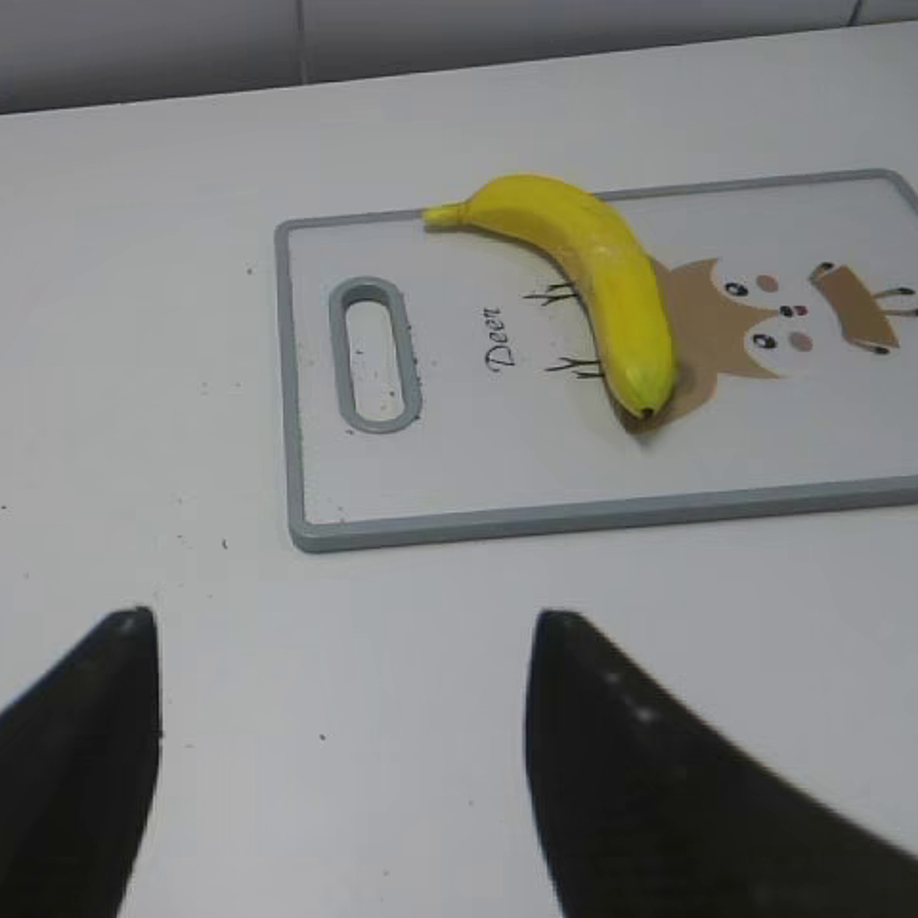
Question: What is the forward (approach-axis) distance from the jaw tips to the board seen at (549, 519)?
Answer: 26.6 cm

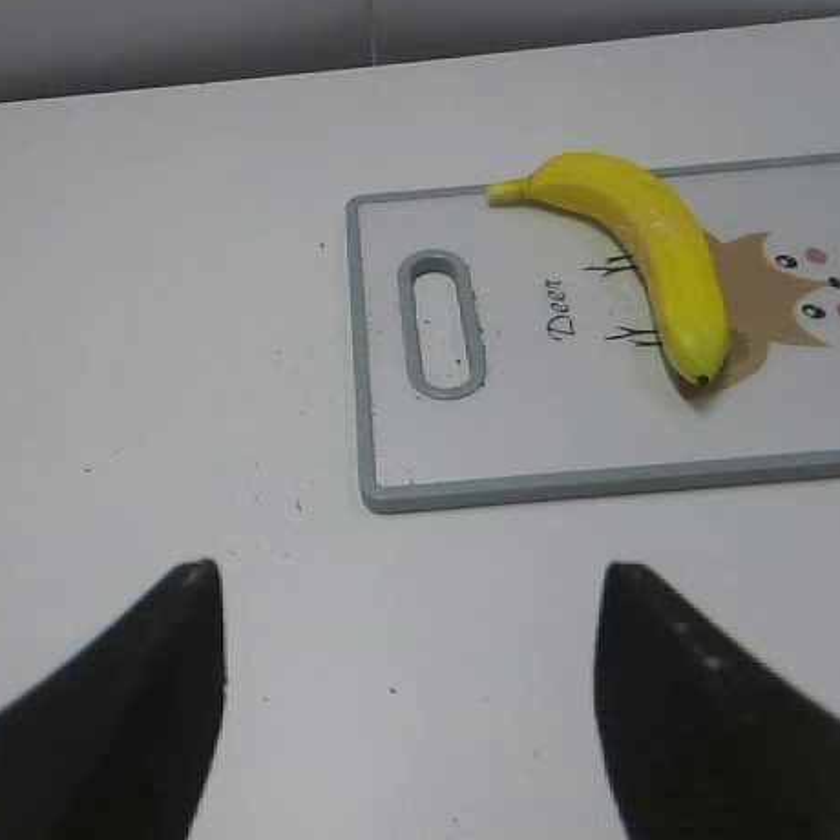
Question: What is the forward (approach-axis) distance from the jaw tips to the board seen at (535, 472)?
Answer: 27.1 cm

